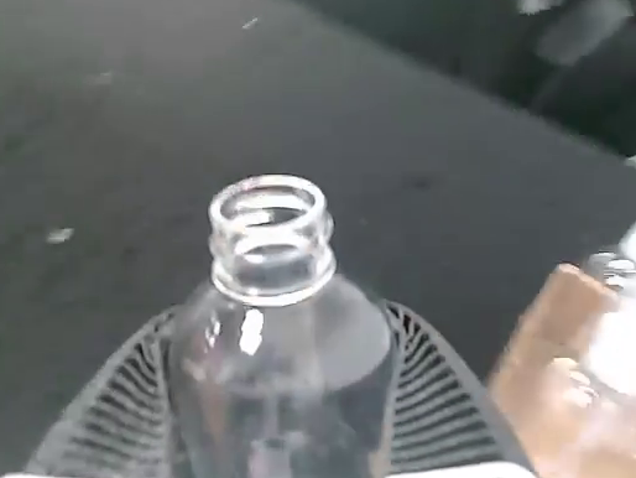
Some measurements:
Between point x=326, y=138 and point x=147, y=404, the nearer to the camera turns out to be point x=147, y=404.
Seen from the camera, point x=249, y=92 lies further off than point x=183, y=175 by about 63 mm.
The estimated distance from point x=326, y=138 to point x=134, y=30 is 202 mm.
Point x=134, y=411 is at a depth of 96 mm.
